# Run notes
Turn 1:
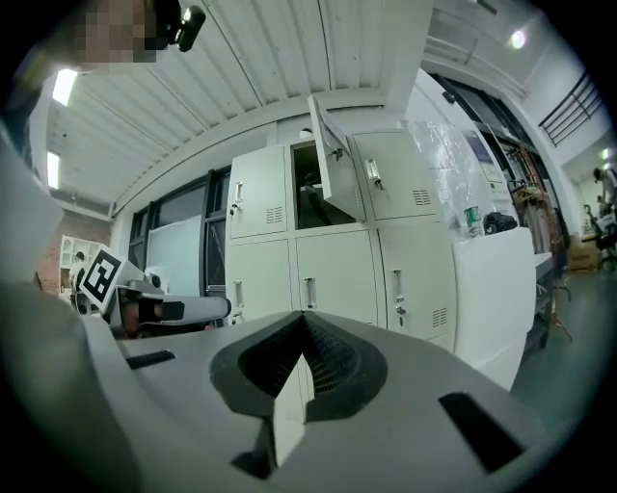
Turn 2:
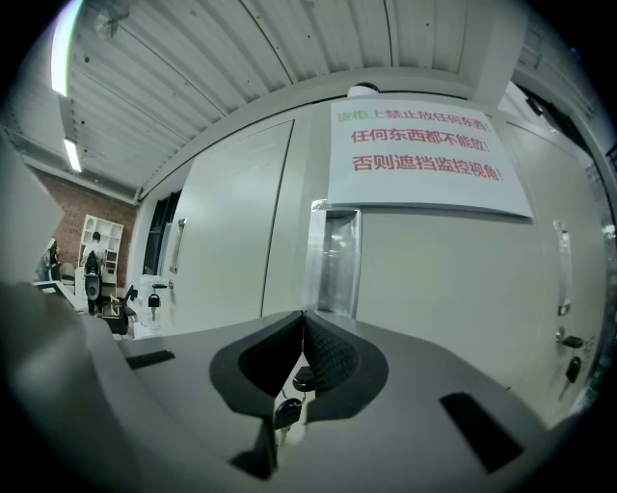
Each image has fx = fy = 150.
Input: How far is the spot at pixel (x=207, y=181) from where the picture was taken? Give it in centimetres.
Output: About 22.2 cm from the camera.
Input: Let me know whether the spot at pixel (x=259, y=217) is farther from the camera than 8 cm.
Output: yes
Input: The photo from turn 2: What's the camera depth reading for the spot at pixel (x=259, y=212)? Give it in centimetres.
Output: Depth: 15.8 cm.
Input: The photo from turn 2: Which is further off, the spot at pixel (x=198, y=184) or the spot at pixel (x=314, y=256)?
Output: The spot at pixel (x=198, y=184).
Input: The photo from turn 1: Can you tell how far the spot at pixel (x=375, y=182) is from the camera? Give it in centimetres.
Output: I'd say 48.2 cm.
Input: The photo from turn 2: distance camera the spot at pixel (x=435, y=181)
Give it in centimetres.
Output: It's 9.6 cm away.
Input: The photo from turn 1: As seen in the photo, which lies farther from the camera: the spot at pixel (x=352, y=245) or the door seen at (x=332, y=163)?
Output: The spot at pixel (x=352, y=245) sits farther back.
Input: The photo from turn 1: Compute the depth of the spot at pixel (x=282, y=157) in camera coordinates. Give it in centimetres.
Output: Looks like 59.9 cm.
